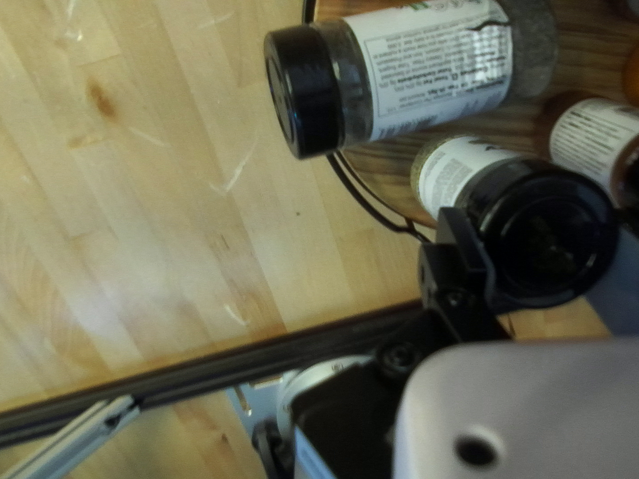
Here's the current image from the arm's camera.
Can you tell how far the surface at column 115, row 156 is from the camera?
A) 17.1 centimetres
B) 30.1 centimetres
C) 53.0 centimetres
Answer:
B
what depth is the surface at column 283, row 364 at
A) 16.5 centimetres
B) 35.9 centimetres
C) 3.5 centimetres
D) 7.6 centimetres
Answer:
B
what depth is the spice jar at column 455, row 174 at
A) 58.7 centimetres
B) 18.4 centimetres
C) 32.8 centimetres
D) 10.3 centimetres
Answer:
B
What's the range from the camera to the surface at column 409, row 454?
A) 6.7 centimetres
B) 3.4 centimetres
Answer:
A
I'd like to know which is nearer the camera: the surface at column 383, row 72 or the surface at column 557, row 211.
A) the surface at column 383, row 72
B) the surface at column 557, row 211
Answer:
B
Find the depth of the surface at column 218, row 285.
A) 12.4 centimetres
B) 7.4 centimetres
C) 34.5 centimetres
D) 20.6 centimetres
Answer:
C
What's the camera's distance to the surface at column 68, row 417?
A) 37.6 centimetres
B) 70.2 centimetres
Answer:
A
